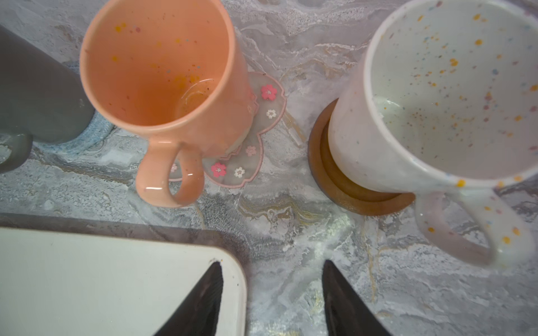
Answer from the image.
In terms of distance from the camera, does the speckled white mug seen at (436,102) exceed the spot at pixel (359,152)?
yes
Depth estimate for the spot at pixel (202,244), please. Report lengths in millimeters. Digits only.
180
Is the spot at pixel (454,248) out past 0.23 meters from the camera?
no
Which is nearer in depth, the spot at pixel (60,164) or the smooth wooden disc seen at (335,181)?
smooth wooden disc seen at (335,181)
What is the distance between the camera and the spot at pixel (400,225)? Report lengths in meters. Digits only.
0.172
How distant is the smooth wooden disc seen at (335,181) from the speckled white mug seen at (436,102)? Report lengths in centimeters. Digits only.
9.4
